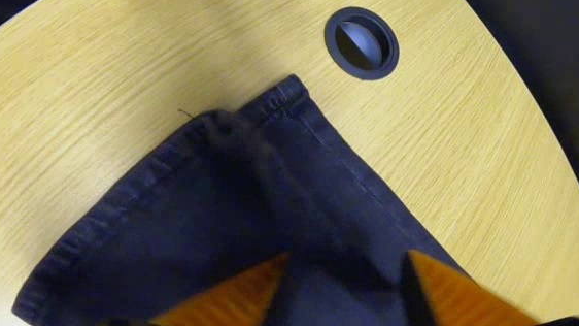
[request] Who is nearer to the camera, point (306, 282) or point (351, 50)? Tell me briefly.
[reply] Depth-wise, of point (306, 282) and point (351, 50), the nearer is point (306, 282).
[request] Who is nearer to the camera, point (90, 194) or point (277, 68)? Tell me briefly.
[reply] Depth-wise, of point (90, 194) and point (277, 68), the nearer is point (90, 194).
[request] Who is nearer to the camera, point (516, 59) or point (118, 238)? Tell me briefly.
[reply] Depth-wise, of point (516, 59) and point (118, 238), the nearer is point (118, 238).
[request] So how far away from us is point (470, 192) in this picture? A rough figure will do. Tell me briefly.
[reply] Point (470, 192) has a depth from the camera of 20cm.
